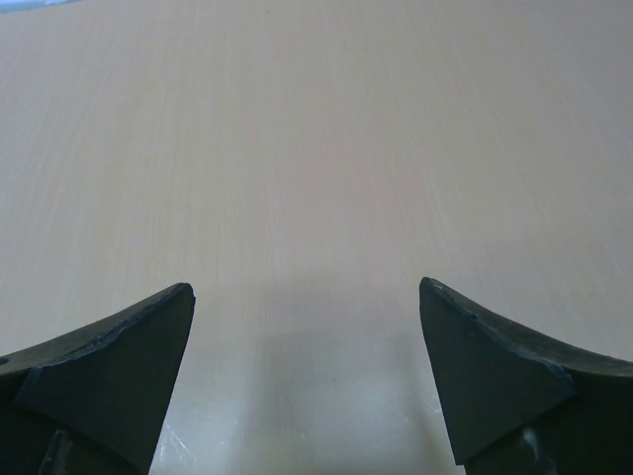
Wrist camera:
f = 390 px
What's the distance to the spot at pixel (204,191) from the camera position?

approx. 249 mm

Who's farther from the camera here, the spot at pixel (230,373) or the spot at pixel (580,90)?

the spot at pixel (580,90)

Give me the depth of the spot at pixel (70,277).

approx. 226 mm

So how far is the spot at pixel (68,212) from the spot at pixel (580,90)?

approx. 352 mm

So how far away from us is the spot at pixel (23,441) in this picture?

approx. 65 mm

